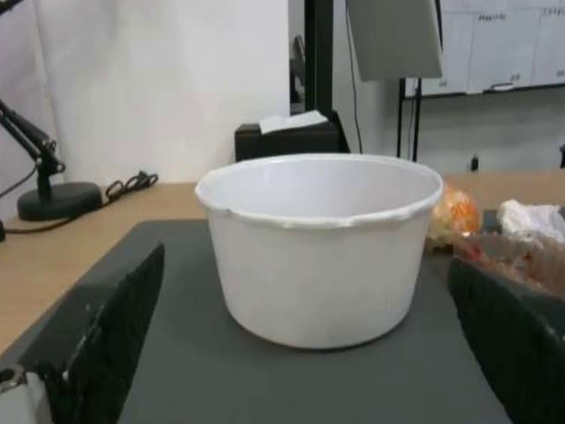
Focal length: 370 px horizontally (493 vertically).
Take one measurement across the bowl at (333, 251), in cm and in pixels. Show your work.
Physical size ≈ 17.6 cm
Edges: (213, 251), (423, 251)
Size in the image = 423 - 213 = 210 px
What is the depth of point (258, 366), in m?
0.299
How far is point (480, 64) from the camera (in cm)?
262.8
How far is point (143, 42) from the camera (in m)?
0.772
